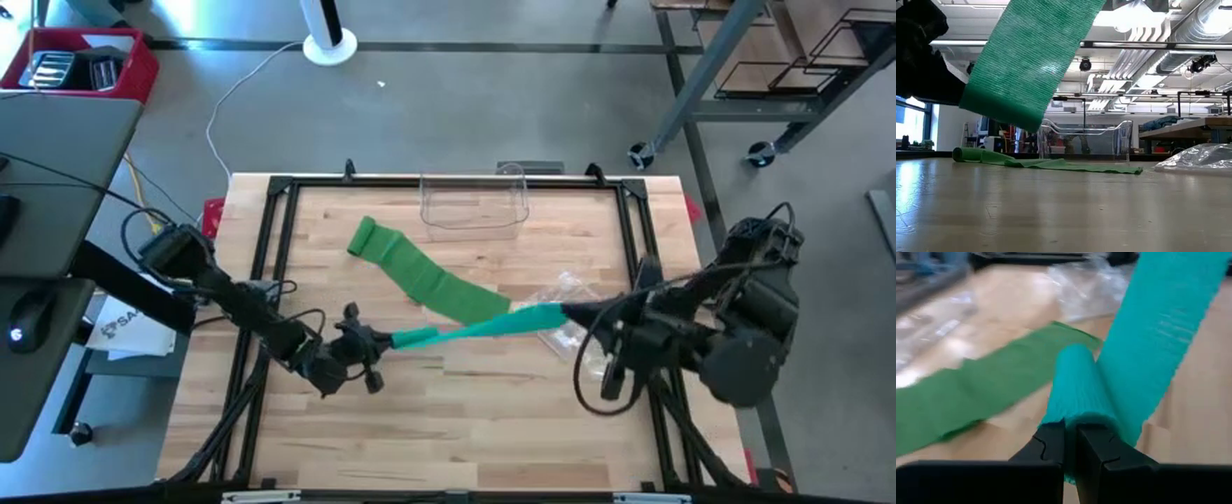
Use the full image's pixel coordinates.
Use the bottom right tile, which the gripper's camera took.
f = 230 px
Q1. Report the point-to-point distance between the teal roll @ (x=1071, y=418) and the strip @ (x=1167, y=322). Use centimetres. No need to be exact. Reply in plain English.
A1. Roughly 6cm in a straight line.

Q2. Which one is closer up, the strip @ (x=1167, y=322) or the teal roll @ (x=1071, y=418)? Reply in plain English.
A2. Should be the teal roll.

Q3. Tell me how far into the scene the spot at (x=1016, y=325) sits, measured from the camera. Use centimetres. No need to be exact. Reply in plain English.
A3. 38cm from the camera.

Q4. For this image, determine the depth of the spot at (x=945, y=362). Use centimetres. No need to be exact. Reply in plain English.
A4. 30cm, roughly.

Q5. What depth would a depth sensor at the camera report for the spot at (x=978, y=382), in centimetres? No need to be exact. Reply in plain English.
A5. Its depth is about 27cm.

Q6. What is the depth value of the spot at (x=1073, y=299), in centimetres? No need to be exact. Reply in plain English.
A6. That's 42cm.

